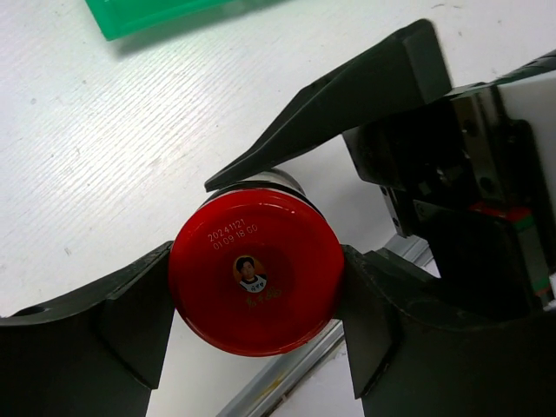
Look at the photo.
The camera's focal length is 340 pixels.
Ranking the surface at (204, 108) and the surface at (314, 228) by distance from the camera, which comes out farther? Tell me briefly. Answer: I think the surface at (204, 108).
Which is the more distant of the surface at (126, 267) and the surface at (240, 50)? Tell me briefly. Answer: That's the surface at (240, 50).
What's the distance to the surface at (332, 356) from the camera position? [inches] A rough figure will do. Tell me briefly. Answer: 14 inches, roughly.
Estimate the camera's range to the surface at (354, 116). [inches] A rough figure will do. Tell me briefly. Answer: It's roughly 5 inches from the lens.
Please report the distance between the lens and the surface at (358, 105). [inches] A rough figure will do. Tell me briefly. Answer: Around 4 inches.
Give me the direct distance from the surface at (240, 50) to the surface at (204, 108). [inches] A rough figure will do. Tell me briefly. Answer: Best guess: 2 inches.
